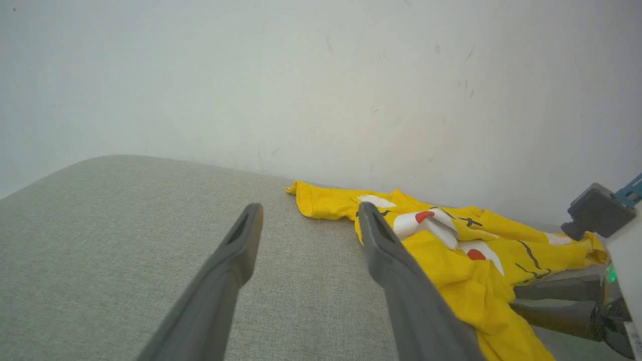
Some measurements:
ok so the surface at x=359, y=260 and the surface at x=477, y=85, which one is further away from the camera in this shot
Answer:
surface at x=477, y=85
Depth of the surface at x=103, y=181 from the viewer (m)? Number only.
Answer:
0.345
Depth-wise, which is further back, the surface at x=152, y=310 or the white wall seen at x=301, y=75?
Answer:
white wall seen at x=301, y=75
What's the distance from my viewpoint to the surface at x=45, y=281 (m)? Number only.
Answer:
0.197
